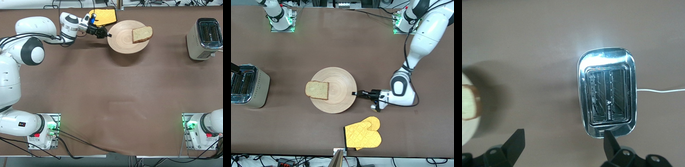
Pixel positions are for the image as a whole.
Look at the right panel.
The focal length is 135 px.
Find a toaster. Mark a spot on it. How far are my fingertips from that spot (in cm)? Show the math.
Where the fingertips would meet: at (565, 133), depth ≈ 16.4 cm
Toaster: at (608, 92), depth ≈ 37.1 cm
Forward = object depth − fingertip depth = 37.1 − 16.4 = 20.7 cm
Right of the fingertips ≈ 10.5 cm
Down from the fingertips ≈ -3.6 cm
Distance = √(forward² + right² + down²) = √(20.7² + 10.5² + (-3.6)²) = 23.5 cm
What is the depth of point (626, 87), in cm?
36.2
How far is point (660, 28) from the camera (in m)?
0.511
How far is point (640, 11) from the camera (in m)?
0.503
